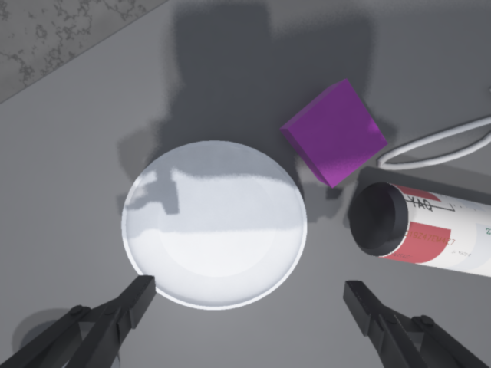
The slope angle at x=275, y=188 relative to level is 28°.
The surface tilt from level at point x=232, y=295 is 41°.
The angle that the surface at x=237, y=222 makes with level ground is 0°.
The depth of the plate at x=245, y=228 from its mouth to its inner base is 1.4 cm.
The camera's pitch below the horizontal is 76°.
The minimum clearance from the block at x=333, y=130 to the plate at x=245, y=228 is 1.7 cm.
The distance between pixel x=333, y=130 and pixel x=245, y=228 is 9.7 cm.
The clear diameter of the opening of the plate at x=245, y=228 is 13.0 cm.
